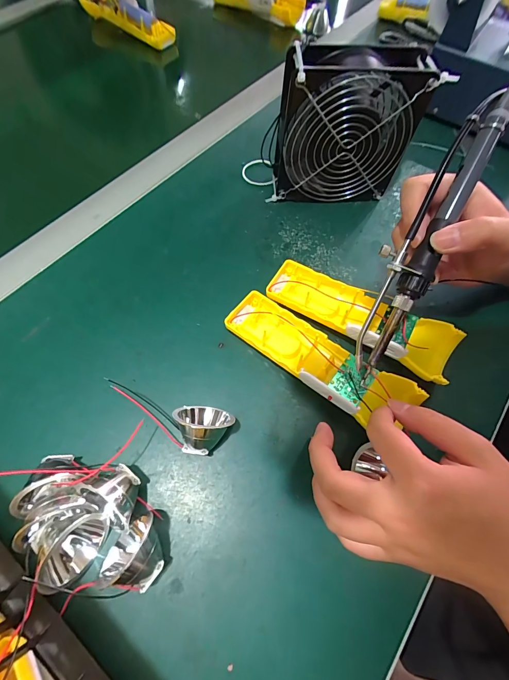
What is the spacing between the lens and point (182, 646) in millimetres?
193

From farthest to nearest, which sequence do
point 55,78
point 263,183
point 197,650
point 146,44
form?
point 55,78
point 146,44
point 263,183
point 197,650

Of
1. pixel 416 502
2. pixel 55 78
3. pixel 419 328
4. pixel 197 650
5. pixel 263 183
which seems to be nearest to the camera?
pixel 416 502

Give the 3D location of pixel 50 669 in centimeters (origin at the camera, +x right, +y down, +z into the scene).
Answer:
(-11.5, 18.6, 17.8)

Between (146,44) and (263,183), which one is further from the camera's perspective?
(146,44)

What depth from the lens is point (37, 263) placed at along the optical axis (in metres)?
0.304

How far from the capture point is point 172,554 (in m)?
0.213

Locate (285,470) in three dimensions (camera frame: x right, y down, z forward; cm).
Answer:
(2.3, 9.8, 23.8)

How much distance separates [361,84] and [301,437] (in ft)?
0.917

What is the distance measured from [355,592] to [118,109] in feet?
3.533

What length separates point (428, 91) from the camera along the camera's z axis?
25.7 centimetres

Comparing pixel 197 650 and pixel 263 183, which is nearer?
pixel 197 650

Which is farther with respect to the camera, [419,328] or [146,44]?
[146,44]

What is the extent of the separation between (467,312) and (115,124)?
3.401 ft

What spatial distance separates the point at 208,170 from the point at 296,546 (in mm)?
371

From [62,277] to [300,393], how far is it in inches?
9.66

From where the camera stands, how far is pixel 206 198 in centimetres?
34.3

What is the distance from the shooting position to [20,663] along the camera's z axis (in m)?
0.168

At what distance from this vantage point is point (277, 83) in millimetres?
428

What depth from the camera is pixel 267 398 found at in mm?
260

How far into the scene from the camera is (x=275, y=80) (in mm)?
429

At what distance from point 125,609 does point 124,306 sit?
0.224 m

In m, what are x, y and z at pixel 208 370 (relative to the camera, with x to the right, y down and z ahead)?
(-0.040, 0.026, 0.273)
